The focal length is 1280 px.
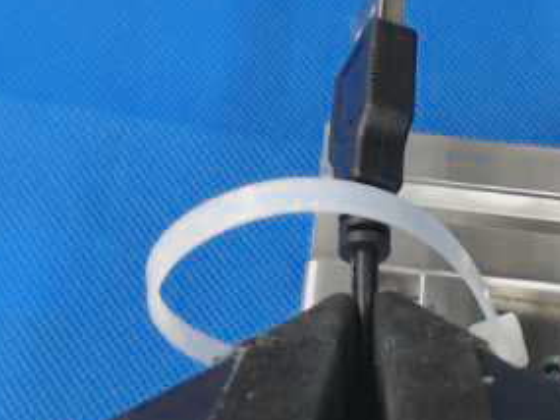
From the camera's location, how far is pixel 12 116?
0.25 metres

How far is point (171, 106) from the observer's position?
254 mm

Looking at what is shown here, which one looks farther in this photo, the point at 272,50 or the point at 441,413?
the point at 272,50

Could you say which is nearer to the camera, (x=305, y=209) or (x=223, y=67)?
(x=305, y=209)

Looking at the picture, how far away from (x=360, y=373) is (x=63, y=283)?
100mm

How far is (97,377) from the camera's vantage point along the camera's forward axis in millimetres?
221

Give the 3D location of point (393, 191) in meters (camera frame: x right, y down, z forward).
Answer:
(0.014, -0.002, 0.155)

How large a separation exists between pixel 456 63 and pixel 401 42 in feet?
0.34

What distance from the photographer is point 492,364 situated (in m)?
0.12

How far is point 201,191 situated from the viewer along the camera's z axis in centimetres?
24.3

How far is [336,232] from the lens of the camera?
0.20 m

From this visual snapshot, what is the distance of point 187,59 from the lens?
260 millimetres

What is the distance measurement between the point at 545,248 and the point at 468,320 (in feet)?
0.06

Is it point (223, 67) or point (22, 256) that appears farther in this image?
point (223, 67)

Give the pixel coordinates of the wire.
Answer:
(368, 244)

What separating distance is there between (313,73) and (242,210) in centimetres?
11.9

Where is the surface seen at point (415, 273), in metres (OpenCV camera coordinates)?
(0.021, 0.010, 0.201)

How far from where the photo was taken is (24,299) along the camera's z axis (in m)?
0.23
